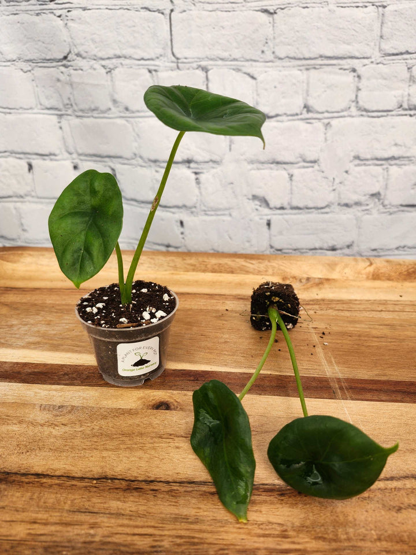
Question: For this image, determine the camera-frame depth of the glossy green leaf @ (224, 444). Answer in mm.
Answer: It's roughly 379 mm from the lens.

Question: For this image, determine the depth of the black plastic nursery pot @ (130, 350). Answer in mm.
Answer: It's roughly 446 mm from the lens.

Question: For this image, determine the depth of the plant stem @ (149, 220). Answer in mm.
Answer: It's roughly 428 mm from the lens.

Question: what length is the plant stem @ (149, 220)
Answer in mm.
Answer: 116 mm end to end.

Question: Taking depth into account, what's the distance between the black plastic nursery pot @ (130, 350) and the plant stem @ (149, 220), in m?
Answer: They're about 0.087 m apart.

